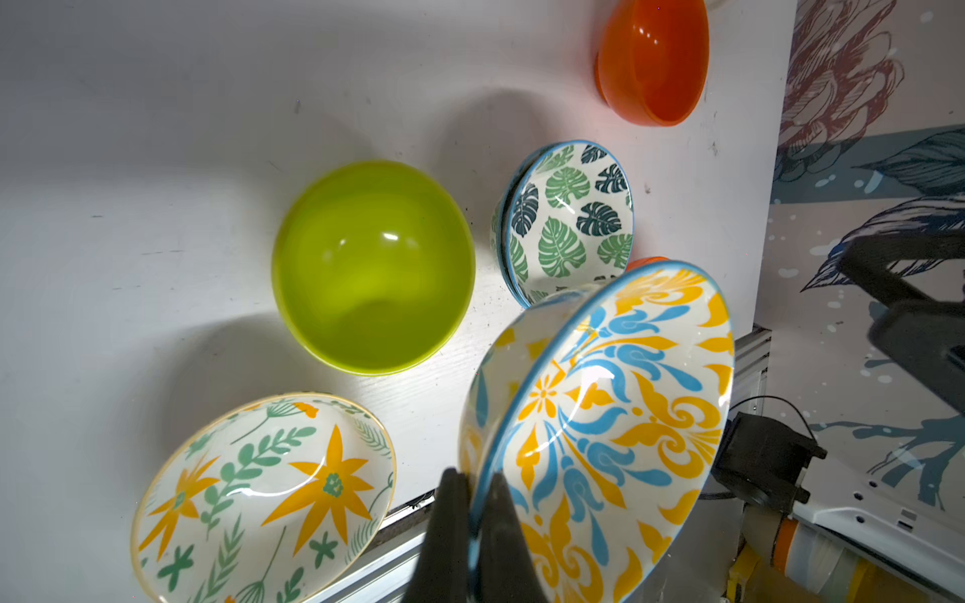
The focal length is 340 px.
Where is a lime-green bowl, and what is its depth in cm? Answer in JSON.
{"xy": [373, 267], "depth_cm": 22.6}
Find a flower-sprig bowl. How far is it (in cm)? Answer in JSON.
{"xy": [262, 501], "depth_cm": 21.6}
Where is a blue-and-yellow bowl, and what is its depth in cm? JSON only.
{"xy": [616, 418], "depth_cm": 15.8}
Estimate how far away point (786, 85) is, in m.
0.54
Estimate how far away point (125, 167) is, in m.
0.17
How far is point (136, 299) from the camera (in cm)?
17.7
